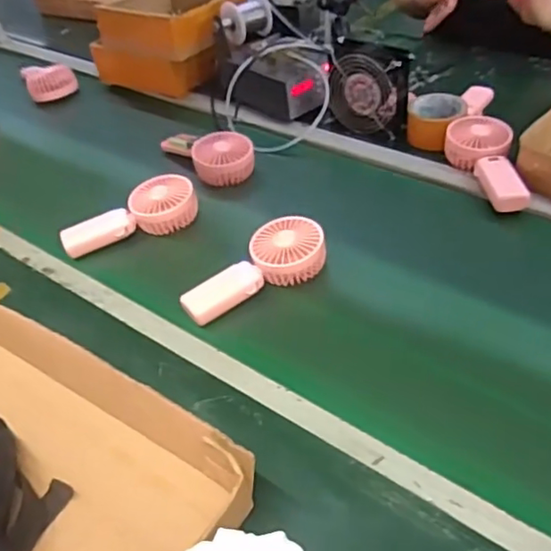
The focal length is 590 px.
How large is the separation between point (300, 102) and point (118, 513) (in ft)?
2.274

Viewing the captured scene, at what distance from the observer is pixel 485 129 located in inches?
31.90

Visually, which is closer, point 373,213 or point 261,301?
point 261,301

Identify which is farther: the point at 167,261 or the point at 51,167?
the point at 51,167

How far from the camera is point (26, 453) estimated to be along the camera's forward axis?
561 mm

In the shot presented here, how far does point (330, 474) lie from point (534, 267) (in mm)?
372

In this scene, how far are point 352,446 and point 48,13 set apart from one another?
53.24 inches

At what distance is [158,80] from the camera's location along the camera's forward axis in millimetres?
1106

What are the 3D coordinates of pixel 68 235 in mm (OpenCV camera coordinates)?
(-268, -48, 795)

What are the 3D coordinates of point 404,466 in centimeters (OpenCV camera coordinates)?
(11.3, 16.8, 49.5)

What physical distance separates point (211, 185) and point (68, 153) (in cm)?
42.7

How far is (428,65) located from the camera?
3.563ft

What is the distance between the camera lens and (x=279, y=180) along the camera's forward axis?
883mm

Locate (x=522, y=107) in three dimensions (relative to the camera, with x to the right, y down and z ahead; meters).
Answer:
(0.426, -0.286, 1.041)

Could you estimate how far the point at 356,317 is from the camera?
0.656 m

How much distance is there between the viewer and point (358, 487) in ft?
1.554

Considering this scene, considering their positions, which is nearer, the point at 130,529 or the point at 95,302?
the point at 130,529

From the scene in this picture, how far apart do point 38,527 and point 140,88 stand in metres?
0.846

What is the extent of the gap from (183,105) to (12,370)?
0.638 meters

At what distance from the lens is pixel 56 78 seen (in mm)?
1153

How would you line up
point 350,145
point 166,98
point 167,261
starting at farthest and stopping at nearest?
point 166,98
point 350,145
point 167,261

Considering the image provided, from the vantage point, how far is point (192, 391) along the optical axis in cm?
58.3

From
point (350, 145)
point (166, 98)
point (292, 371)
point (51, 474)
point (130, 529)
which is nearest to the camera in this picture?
point (130, 529)
